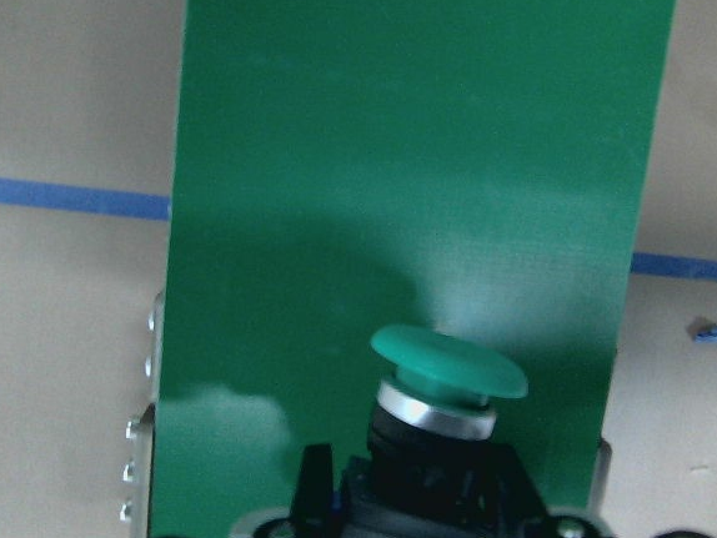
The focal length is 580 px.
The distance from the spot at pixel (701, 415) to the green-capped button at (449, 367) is 21.3 cm.
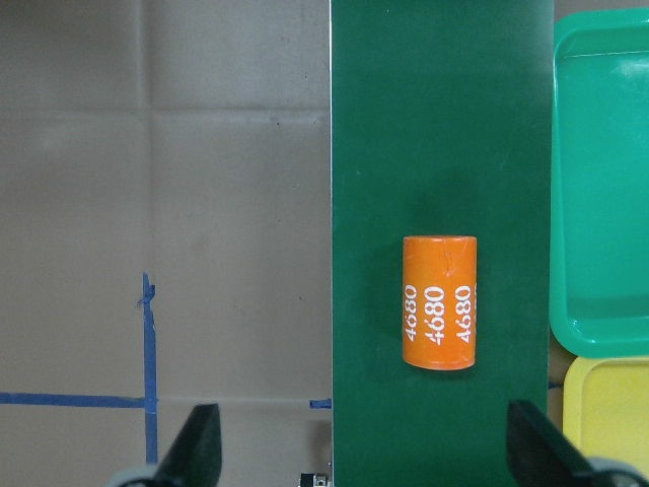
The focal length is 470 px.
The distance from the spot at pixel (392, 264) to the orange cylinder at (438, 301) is 4.5 cm.
